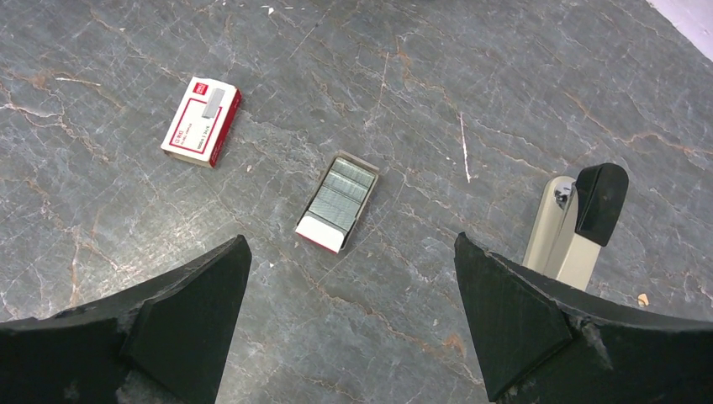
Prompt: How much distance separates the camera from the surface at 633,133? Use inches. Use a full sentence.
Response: Measured from the camera, the surface at 633,133 is 14.1 inches away.

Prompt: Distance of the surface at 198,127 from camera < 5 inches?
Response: No.

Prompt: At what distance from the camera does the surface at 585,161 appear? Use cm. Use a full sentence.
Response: The camera sees the surface at 585,161 at a depth of 34.2 centimeters.

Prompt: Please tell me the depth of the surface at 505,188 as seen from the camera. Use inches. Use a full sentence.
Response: The camera sees the surface at 505,188 at a depth of 12.6 inches.

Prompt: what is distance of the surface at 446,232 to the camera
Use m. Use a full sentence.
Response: The range from the camera to the surface at 446,232 is 0.302 meters.

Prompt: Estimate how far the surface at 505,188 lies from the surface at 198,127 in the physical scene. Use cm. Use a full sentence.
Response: The distance separating the surface at 198,127 and the surface at 505,188 is roughly 26.2 centimeters.

